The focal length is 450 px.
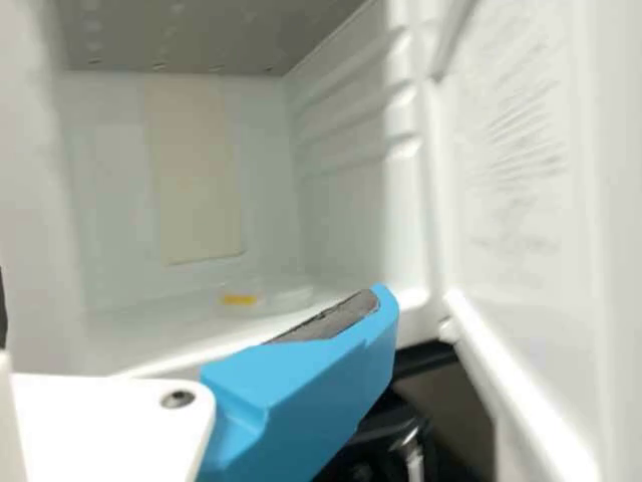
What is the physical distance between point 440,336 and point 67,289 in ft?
0.924

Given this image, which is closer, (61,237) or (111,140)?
(61,237)

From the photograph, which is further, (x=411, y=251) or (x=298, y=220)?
(x=298, y=220)

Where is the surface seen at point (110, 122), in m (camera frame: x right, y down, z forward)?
(-0.235, -0.132, 0.509)

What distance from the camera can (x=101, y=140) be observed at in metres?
0.507

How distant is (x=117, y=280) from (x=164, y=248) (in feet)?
0.201

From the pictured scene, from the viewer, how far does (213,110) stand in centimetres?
54.2

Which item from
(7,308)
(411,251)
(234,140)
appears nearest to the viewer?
(7,308)

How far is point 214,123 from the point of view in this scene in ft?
1.781

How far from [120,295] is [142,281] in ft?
0.091

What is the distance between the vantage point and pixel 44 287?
0.883 feet

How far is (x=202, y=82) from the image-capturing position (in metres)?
0.538

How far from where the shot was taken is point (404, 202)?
1.310 feet

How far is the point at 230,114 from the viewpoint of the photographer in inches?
21.62

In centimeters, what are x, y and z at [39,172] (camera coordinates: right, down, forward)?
(-16.3, -4.0, 26.5)

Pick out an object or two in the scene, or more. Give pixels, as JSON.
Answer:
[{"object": "dish", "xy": [276, 297]}]

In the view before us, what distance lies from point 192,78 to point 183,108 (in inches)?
1.49

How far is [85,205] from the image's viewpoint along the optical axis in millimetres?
503
